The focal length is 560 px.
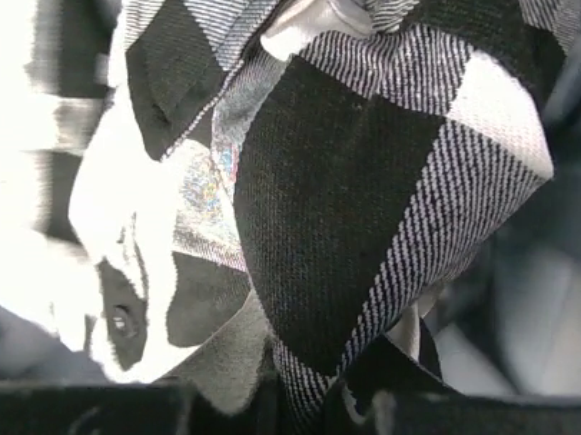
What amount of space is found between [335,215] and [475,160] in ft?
0.070

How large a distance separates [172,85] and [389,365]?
2.67 inches

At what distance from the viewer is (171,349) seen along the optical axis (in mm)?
164

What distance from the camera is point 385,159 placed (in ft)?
0.265

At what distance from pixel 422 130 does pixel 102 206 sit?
0.441ft

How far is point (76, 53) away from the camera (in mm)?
223

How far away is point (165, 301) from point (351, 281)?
3.79 inches

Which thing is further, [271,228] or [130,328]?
[130,328]

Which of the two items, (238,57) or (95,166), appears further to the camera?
(95,166)

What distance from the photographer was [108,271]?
18.9 centimetres

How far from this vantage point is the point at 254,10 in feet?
0.326

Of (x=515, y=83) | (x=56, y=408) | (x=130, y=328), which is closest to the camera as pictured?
(x=56, y=408)

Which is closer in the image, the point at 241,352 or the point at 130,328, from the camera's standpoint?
the point at 241,352

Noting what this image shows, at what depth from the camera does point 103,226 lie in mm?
187

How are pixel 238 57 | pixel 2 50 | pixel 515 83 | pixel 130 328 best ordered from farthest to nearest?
pixel 2 50, pixel 130 328, pixel 238 57, pixel 515 83

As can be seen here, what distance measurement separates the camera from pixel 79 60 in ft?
0.733

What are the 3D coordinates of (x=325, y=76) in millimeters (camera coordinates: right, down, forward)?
(6, -23, 90)

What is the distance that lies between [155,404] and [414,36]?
0.067m

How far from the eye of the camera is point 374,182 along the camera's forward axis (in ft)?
0.265

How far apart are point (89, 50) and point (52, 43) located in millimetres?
14

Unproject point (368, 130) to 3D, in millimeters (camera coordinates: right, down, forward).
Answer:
(12, -13, 83)

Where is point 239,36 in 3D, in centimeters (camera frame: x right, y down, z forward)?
(-0.9, -3.3, 10.2)

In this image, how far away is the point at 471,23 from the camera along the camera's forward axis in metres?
0.079
